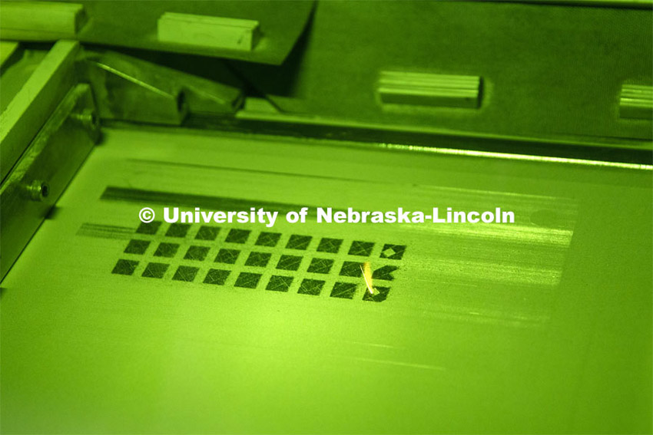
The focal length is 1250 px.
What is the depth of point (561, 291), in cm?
59.6
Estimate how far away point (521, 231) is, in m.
0.63
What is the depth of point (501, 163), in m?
0.68
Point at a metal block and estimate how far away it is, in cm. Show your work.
Pixel: (208, 31)
Edges: (157, 27), (258, 36)
Apparent span = √((258 − 157)² + (36 − 27)²) = 101 px
Actual span ≈ 5.8 cm
Distance = focal length × actual span ÷ apparent span = 1250 × 5.8 ÷ 101 = 71.8 cm
